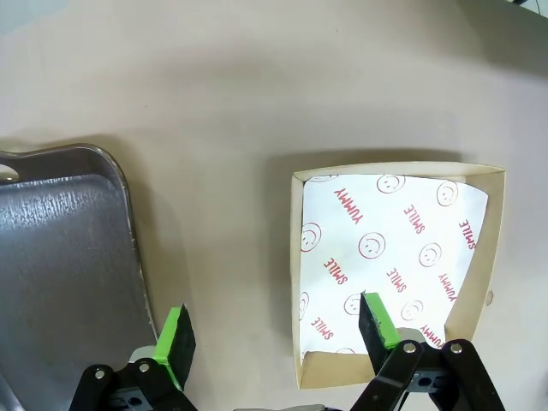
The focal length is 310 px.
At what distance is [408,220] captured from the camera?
183 mm

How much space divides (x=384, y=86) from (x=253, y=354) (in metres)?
0.20

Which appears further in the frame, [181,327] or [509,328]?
[509,328]

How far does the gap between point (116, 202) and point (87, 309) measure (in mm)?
91

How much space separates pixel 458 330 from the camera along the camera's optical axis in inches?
7.65

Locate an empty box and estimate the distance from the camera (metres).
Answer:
[394, 257], 0.189 metres

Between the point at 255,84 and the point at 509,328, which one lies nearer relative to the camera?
the point at 255,84

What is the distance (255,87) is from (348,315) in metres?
0.16

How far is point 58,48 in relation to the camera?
15.1 cm

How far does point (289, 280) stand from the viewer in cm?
19.3

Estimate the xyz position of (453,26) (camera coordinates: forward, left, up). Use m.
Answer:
(0.154, -0.118, 0.120)

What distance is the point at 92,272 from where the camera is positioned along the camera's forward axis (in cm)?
18.7

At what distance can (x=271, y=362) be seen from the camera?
0.689 feet

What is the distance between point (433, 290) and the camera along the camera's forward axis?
0.20 meters

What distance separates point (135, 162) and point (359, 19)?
158 millimetres

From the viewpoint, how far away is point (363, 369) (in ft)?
0.64

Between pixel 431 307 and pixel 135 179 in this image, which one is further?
pixel 431 307

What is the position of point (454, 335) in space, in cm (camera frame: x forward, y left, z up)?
(19.7, -13.9, -9.7)
